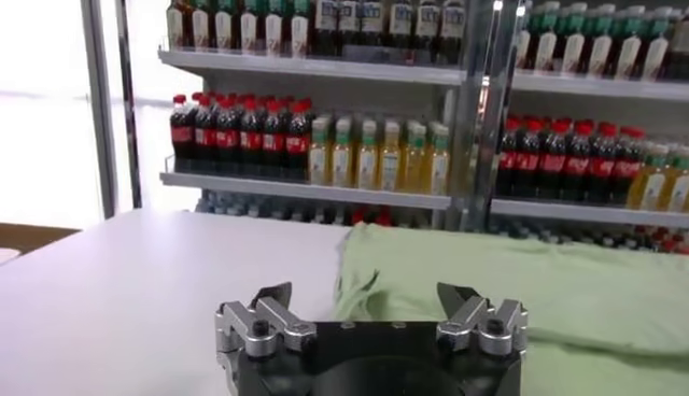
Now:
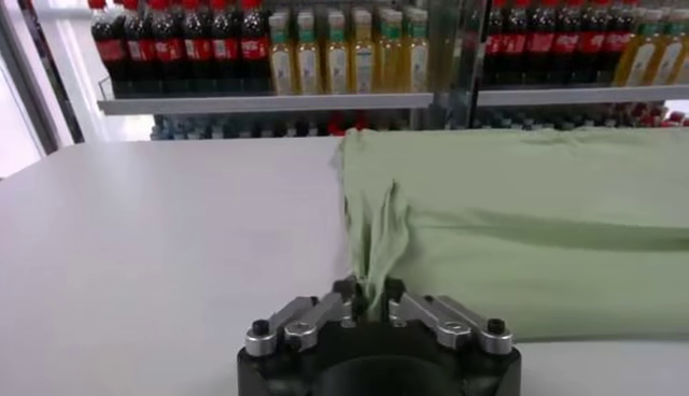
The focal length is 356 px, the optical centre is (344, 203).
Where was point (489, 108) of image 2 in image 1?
[504, 216]
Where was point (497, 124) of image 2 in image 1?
[516, 231]
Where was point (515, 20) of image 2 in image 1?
[528, 142]
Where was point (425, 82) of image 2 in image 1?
[444, 187]
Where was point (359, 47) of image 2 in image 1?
[386, 152]
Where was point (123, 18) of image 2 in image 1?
[196, 111]
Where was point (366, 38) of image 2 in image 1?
[394, 144]
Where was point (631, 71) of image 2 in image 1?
[644, 197]
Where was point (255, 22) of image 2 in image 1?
[301, 123]
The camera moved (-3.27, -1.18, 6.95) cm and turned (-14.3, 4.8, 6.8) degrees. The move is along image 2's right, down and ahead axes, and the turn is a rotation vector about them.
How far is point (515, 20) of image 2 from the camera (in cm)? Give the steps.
In image 1: (528, 142)
Lens distortion: small
With the camera's turn undone = (528, 142) rotated by (14.3, -4.8, -6.8) degrees = (491, 28)
Parallax in x = 491 - 515 = -24 px
Pixels from centre = 491 - 344 = 147 px
Depth = (focal length * move right - pixels from centre * move ahead) / parallax = (356 * (-3.27) - 147 * 6.95) / (-24) = (-1164.12 - 1021.65) / (-24) = -2185.77 / (-24) = 91.1 cm
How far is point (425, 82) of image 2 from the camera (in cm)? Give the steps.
In image 1: (444, 187)
Lens distortion: small
With the camera's turn undone = (444, 187) rotated by (14.3, -4.8, -6.8) degrees = (408, 86)
Parallax in x = 408 - 425 = -17 px
Pixels from centre = 408 - 344 = 64 px
Depth = (focal length * move right - pixels from centre * move ahead) / parallax = (356 * (-3.27) - 64 * 6.95) / (-17) = (-1164.12 - 444.8) / (-17) = -1608.92 / (-17) = 94.6 cm
